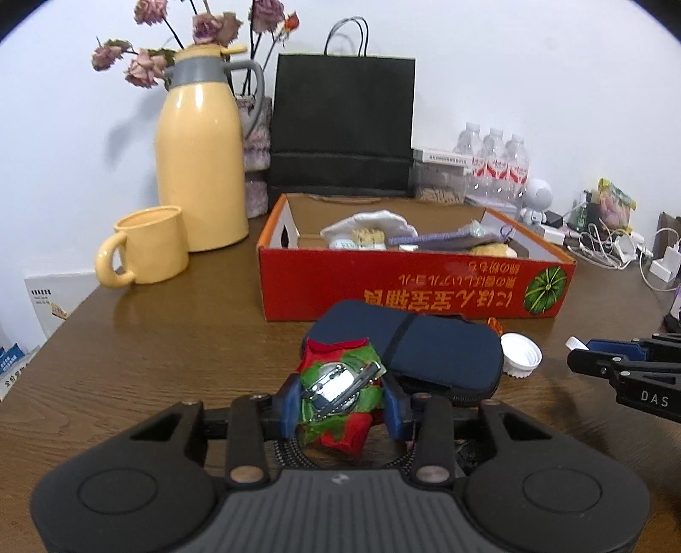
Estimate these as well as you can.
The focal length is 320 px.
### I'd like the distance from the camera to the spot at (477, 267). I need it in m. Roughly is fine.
0.27 m

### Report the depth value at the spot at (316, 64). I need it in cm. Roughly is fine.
45 cm

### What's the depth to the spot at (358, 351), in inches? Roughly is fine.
6 in

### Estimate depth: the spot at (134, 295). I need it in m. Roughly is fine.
0.32 m

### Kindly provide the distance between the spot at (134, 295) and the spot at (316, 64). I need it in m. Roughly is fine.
0.49 m

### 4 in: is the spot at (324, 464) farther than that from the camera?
Yes

